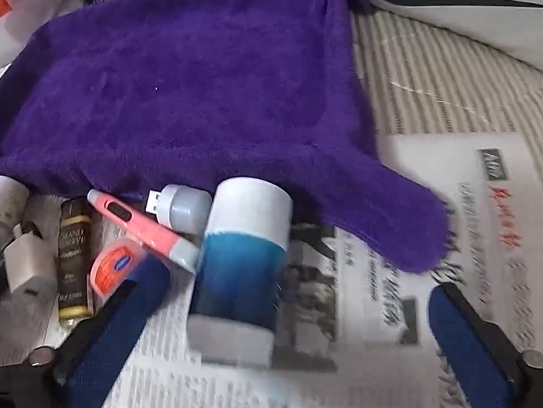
### I need the width of the blue-white container.
A. 3cm B. 9cm C. 6cm D. 5cm
A.

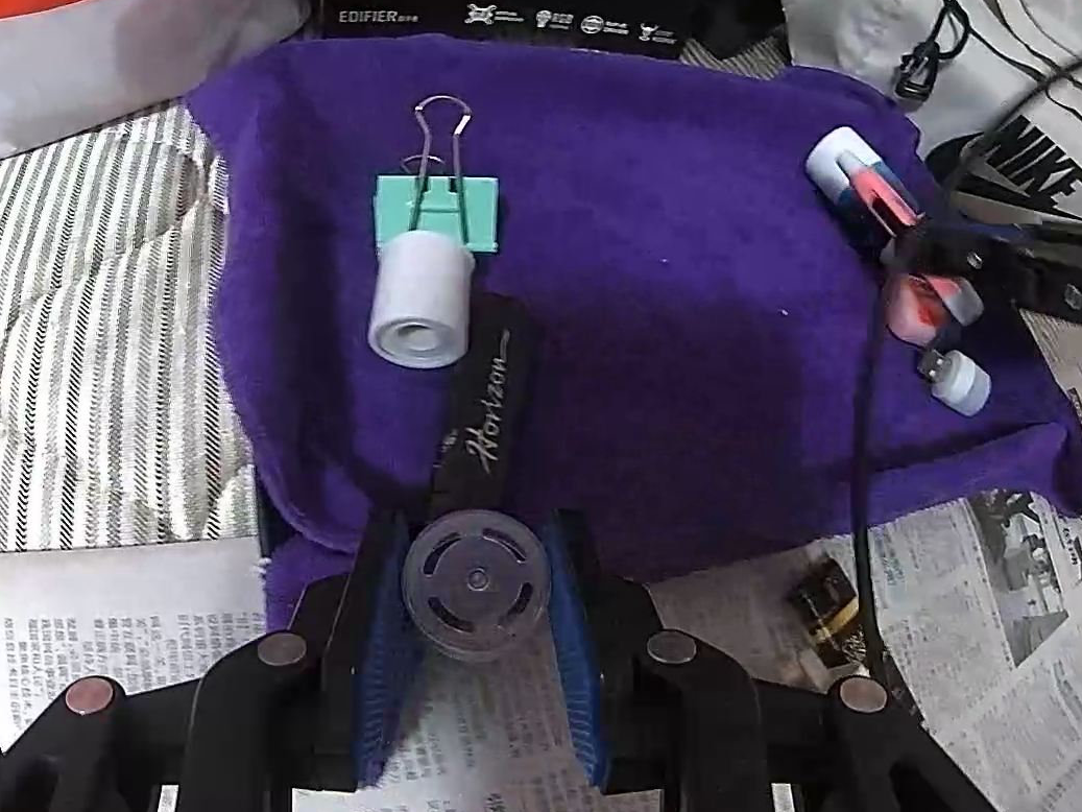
### I need the width of the white roll @ column 422, row 301.
3cm

